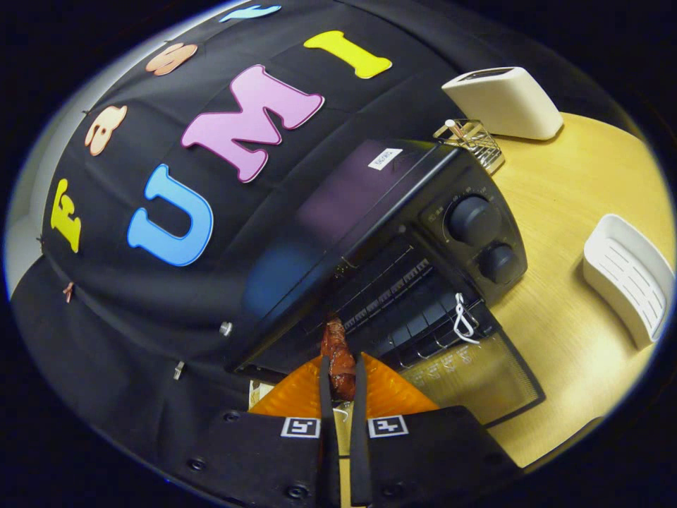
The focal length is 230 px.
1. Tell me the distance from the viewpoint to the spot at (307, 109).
Around 20.1 inches
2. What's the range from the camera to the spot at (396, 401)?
Around 3.0 inches
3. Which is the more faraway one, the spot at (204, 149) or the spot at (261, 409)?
The spot at (204, 149)
